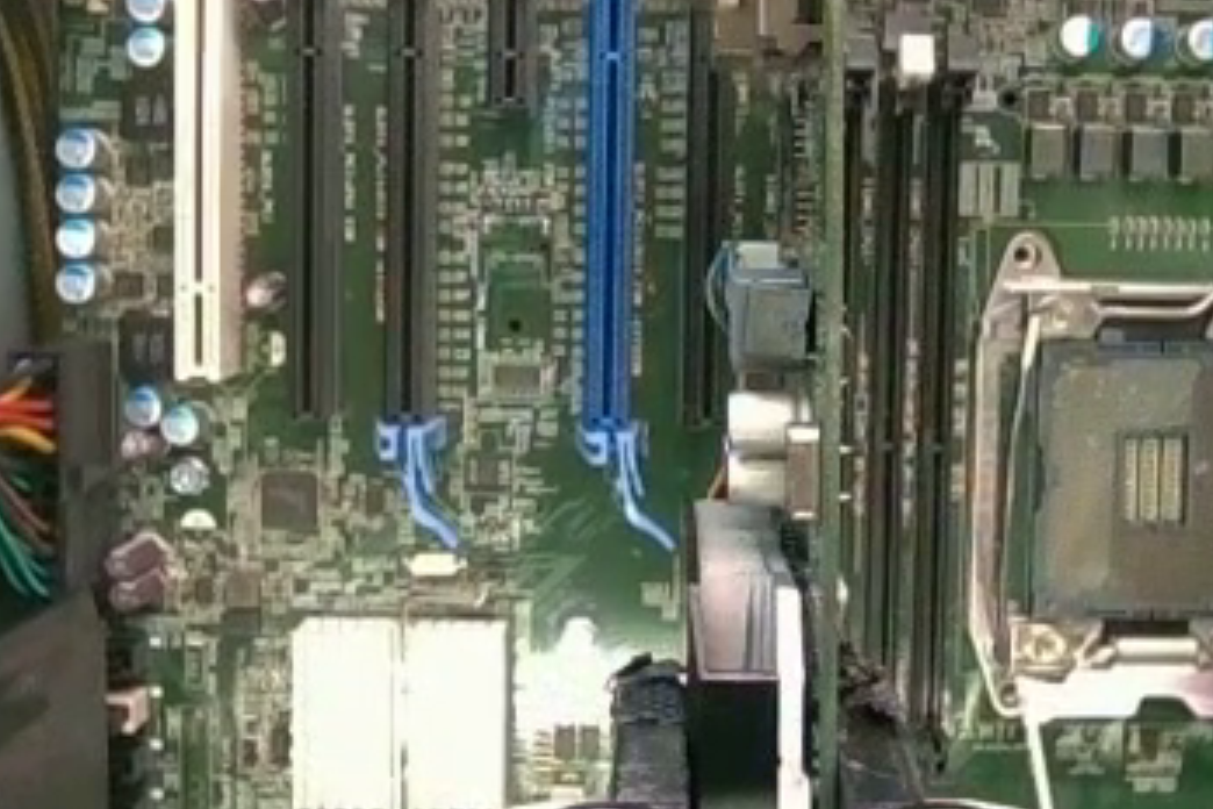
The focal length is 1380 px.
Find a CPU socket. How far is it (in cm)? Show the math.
Pixel: (1155, 563)
Edges: (1149, 700), (1155, 285)
Apparent size = √((1155 - 1149)² + (700 - 285)²) = 415 px
Real size ≈ 8.6 cm
Depth = focal length × real size / apparent size = 1380 × 8.6 / 415 = 28.6 cm
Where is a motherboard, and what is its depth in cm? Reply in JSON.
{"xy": [1110, 186], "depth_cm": 28.7}
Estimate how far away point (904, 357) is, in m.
0.29
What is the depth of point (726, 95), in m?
0.28
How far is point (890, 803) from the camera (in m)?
0.11
